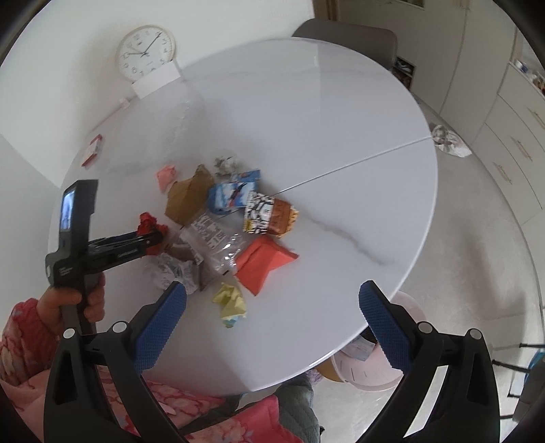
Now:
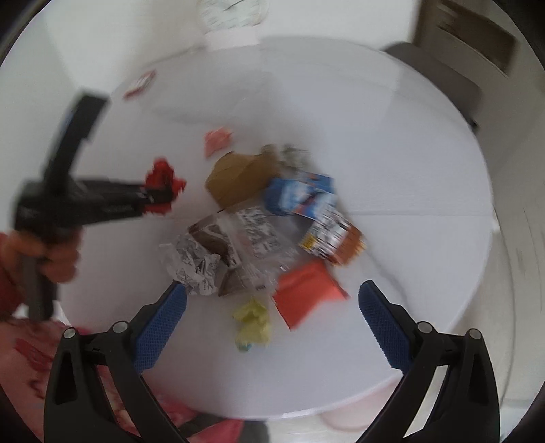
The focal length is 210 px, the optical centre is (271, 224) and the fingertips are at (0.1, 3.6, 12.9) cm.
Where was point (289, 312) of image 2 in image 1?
[250, 282]
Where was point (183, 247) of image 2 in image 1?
[162, 263]
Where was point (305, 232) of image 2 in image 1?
[243, 219]
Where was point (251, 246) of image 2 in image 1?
[206, 244]
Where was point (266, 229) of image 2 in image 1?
[213, 227]
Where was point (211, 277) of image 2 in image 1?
[190, 279]
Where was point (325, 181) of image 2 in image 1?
[255, 174]
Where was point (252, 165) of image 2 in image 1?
[191, 185]
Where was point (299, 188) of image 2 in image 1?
[227, 188]
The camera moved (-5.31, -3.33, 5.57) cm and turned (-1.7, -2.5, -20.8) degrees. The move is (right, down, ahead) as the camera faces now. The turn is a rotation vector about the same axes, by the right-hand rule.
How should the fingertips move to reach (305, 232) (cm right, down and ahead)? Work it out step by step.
In image 1: (243, 219)
Lens distortion: small
With the camera's turn undone = (243, 219) rotated by (1.7, 2.5, 20.8) degrees = (257, 205)
Shift in x = 257 − 305 = -48 px
Pixels from centre = 257 − 271 = -14 px
Depth = (focal length × move right − pixels from centre × move ahead) / shift = (210 × (-5.31) − (-14) × 5.57) / (-48) = (-1115.1 − (-77.98)) / (-48) = -1037.12 / (-48) = 21.6 cm
Right of the camera = (x − centre x) × depth / focal length = (305 − 271) × 21.6 / 210 = 3.5 cm
Down from the camera = (y − centre y) × depth / focal length = (232 − 224) × 21.6 / 210 = 0.8 cm
From the fingertips = (right, down, depth) − fingertips = (3.5, 0.8, 21.6) − (0.1, 3.6, 12.9) = (3.4, -2.8, 8.7) cm
Between the fingers? no
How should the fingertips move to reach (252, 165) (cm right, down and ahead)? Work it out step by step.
In image 1: (191, 185)
Lens distortion: too large to triangulate
Estimated depth ≈ 23.3 cm
Right of the camera ≈ -2.2 cm
Down from the camera ≈ -6.8 cm
From the fingertips = (right, down, depth) − fingertips = (-2.2, -6.8, 23.3) − (0.1, 3.6, 12.9) = (-2.3, -10.4, 10.4) cm
Between the fingers? no
